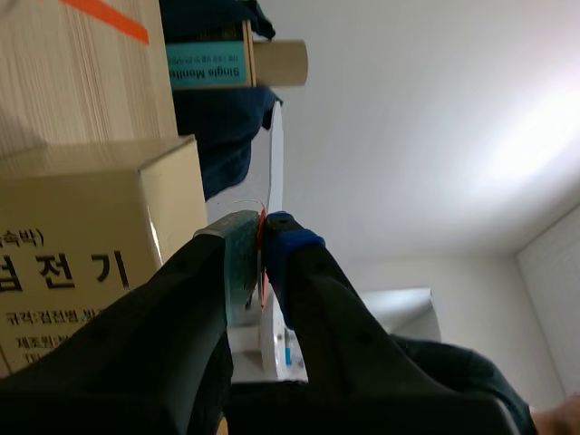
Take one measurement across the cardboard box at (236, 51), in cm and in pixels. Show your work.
Physical size: about 9.5 cm
Opposite edges: (235, 25), (238, 86)
Size in the image = sqrt((238 - 235)^2 + (86 - 25)^2) = 61 px
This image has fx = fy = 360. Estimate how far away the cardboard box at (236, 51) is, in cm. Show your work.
Distance = focal length * physical size / size in the image = 360 * 9.5 / 61 = 56.1 cm
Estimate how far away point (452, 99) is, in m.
1.198
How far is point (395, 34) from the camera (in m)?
0.998
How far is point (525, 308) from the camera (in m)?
2.210
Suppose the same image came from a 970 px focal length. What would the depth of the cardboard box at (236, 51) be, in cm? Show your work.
Distance = focal length * physical size / size in the image = 970 * 9.5 / 61 = 151.1 cm
